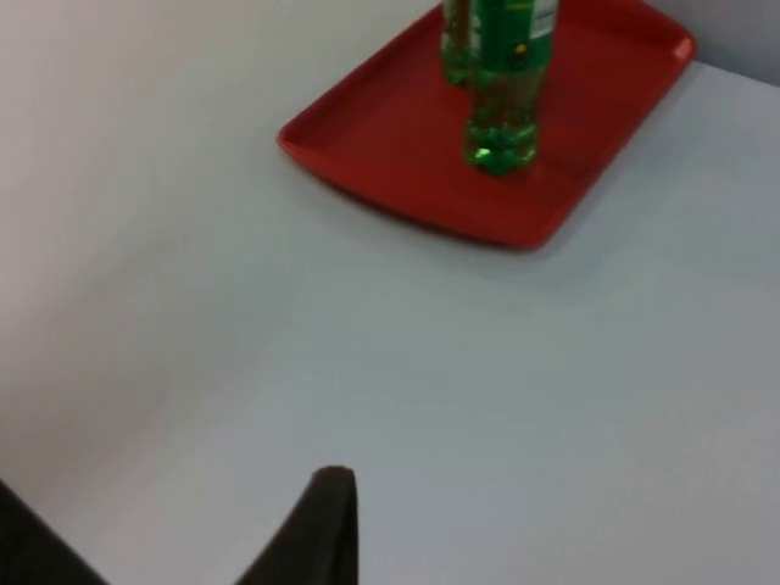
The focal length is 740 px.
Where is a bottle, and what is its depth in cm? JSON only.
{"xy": [510, 29], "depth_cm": 51.3}
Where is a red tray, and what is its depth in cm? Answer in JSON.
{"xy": [380, 137], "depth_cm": 64.7}
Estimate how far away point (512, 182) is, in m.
0.597
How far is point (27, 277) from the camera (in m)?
0.561
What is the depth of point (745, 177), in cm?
59.2
